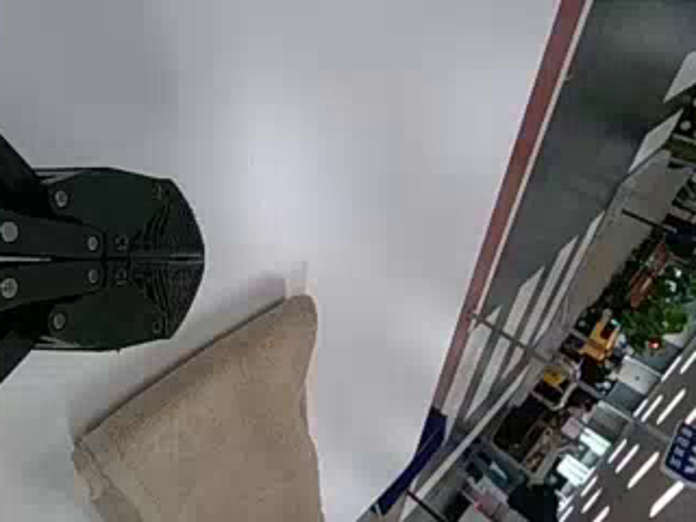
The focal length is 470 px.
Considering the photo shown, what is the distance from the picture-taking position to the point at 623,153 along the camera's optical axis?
4792mm

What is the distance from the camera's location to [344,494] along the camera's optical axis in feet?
2.350

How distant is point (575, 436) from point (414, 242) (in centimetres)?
959.1

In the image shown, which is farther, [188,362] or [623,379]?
[623,379]

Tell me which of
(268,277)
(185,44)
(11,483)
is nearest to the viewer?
(185,44)

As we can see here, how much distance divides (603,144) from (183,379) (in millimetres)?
4593

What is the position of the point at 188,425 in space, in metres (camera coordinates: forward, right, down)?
(0.299, -0.101, 0.104)

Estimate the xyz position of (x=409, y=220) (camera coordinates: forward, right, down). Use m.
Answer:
(0.440, 0.058, -0.038)

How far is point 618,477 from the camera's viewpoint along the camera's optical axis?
789.9cm

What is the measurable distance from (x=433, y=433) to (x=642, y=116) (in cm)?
425.5

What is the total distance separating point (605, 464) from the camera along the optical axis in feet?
26.630

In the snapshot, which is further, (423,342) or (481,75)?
(423,342)

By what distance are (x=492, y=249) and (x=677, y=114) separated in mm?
4826

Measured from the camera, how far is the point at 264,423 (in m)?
0.364

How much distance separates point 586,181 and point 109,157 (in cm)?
473.7

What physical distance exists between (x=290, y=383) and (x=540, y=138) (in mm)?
2958

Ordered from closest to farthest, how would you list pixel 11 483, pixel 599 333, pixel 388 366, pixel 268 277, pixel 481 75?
pixel 11 483 → pixel 268 277 → pixel 481 75 → pixel 388 366 → pixel 599 333

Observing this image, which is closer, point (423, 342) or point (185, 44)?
point (185, 44)

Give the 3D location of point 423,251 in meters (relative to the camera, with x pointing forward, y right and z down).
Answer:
(0.494, 0.079, -0.010)

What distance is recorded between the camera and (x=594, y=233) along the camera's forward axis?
228.09 inches

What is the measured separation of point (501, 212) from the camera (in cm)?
305.7

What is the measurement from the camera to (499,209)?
120.21 inches

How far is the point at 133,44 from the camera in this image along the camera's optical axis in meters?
0.192
